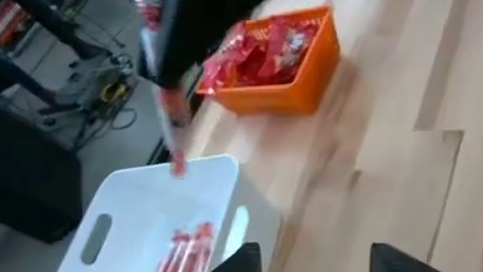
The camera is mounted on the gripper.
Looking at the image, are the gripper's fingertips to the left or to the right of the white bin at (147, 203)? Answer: Right.
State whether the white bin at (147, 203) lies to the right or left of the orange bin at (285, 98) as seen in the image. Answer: Left.
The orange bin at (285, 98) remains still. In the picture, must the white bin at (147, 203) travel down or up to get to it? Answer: Up.
